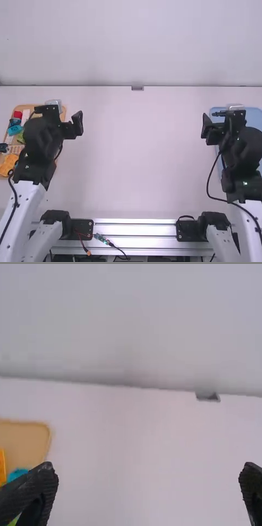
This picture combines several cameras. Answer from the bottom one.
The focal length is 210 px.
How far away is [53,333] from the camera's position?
467 millimetres

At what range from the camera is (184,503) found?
359 millimetres

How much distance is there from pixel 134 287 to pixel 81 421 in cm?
28.4

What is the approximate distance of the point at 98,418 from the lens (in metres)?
0.466

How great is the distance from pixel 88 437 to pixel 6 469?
0.145 metres

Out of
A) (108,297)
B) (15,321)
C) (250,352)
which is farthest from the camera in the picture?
(250,352)

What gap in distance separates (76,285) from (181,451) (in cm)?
37.8

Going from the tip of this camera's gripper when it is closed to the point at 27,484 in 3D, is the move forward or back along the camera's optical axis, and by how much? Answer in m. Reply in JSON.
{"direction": "back", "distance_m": 0.019}

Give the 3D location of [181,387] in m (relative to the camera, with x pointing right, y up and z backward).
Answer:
(0.138, 0.020, -0.579)

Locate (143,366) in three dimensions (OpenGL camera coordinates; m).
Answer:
(0.031, 0.071, -0.529)

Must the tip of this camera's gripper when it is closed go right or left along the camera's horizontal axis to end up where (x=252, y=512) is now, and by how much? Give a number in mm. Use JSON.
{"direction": "right", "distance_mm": 41}

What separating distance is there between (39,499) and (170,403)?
0.459m

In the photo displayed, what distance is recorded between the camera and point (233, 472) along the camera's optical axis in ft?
1.340

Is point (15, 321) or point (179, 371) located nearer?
point (15, 321)

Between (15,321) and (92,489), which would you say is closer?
(92,489)

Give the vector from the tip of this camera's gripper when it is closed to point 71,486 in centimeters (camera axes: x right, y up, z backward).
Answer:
(-10.6, -11.9, -26.7)

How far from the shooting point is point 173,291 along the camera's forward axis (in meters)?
0.400

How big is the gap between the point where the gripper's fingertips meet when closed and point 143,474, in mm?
316

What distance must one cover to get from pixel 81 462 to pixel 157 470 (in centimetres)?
14.1

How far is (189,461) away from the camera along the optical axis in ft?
1.368

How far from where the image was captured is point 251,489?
3.22 inches

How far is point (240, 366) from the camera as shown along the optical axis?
1.730ft

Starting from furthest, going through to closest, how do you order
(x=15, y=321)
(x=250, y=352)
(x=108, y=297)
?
(x=250, y=352)
(x=15, y=321)
(x=108, y=297)

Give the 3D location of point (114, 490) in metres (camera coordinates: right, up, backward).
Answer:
(-0.028, -0.163, -0.365)

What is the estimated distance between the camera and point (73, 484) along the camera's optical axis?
0.365 meters

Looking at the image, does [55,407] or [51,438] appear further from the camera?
[55,407]

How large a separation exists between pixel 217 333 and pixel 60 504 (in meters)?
0.451
